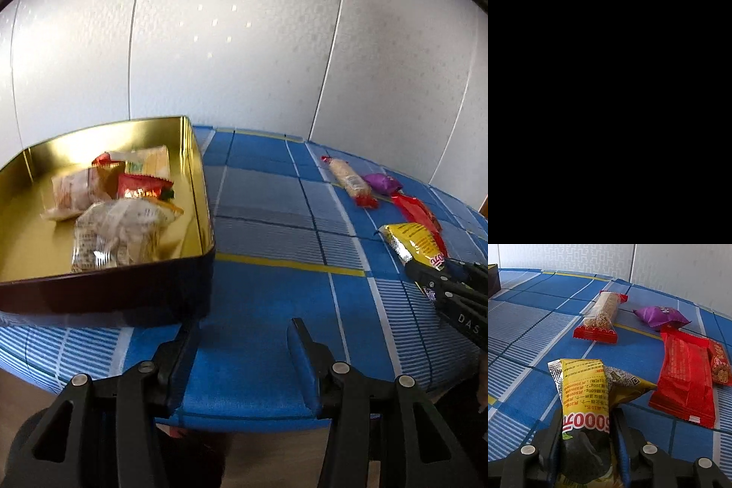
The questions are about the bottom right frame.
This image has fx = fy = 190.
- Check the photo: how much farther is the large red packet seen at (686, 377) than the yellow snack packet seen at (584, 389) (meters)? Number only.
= 0.055
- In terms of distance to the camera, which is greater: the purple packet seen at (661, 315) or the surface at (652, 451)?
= purple packet seen at (661, 315)
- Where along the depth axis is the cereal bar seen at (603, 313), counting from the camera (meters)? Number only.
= 0.198
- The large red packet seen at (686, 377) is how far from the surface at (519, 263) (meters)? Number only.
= 0.504
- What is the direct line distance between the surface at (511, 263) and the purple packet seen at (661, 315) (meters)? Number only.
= 0.461
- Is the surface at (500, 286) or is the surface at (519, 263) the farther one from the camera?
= surface at (519, 263)
